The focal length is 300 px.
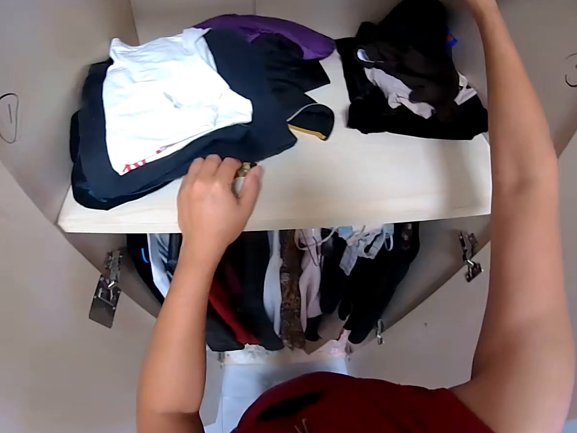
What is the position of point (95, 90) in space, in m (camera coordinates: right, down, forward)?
(-0.330, -0.209, 0.403)

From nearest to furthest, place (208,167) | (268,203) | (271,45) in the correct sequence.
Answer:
(208,167) < (268,203) < (271,45)

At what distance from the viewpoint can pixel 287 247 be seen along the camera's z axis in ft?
2.253

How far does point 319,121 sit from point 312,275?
15.23 inches

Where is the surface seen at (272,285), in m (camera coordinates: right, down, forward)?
(-0.038, 0.169, 0.719)

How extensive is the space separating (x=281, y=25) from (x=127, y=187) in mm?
514

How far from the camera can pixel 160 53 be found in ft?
1.429

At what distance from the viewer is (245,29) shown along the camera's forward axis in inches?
22.01

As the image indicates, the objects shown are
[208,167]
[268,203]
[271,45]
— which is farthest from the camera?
[271,45]

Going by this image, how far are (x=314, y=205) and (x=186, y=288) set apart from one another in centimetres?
19.1

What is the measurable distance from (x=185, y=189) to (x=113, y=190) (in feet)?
0.409

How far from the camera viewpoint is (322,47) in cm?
62.0

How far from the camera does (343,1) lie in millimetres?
619

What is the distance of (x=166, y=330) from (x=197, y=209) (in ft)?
0.496

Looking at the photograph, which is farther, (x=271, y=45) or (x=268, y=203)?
(x=271, y=45)

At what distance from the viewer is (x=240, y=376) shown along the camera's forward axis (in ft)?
5.189

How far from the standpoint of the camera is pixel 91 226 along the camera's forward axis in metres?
0.366

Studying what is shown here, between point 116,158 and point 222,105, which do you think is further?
point 222,105

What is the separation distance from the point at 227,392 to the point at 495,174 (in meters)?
1.750

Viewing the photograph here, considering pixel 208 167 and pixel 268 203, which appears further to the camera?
pixel 268 203

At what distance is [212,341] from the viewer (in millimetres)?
980

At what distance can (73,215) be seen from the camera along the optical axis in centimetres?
36.3

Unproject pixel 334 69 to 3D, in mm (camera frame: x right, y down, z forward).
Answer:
(104, -325, 607)
